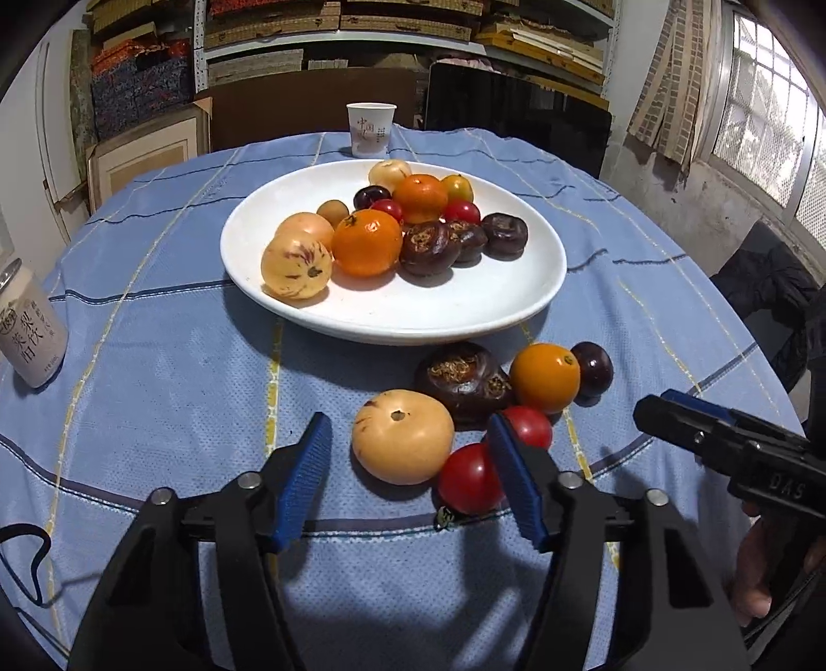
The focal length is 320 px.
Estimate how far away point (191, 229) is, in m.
0.25
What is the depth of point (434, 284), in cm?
20.8
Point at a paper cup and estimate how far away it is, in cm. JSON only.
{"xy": [371, 120], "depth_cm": 36.5}
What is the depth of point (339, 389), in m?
0.16
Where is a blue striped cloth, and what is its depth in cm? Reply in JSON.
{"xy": [179, 385], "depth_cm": 14.7}
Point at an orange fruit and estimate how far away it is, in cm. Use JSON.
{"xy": [368, 236], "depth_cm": 17.8}
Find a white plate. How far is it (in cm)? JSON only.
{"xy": [489, 297], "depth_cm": 20.5}
